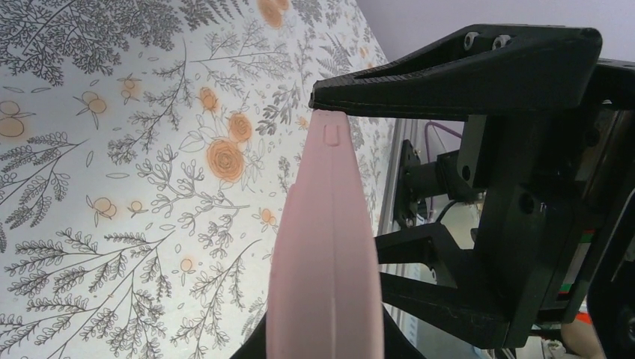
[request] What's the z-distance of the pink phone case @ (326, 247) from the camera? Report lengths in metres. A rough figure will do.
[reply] 0.06 metres
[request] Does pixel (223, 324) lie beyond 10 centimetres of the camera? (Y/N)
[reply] Y
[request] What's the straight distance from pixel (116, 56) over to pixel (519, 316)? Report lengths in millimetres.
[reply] 282 millimetres
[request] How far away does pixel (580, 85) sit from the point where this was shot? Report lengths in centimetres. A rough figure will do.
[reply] 9 centimetres
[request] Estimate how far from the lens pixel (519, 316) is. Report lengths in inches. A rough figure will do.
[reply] 5 inches
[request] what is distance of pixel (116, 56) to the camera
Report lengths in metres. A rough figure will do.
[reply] 0.23 metres
